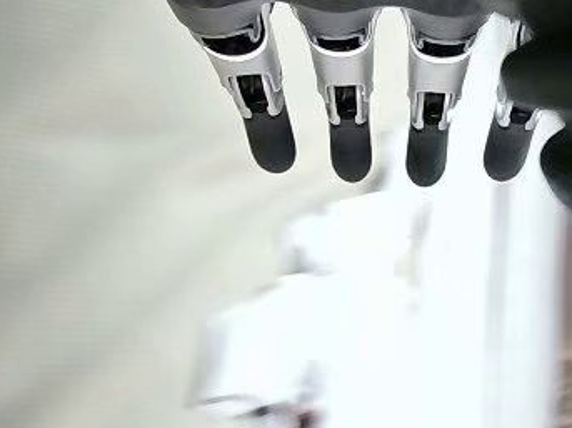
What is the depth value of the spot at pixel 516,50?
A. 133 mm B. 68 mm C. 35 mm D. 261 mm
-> B
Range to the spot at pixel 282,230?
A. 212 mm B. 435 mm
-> B
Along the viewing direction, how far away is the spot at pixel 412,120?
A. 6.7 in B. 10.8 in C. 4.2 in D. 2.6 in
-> A
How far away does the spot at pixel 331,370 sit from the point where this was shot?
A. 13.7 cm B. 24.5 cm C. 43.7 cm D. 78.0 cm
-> C
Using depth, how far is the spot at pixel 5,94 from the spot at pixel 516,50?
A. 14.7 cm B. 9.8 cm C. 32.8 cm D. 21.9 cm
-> C
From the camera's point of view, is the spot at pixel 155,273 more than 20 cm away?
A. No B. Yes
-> B
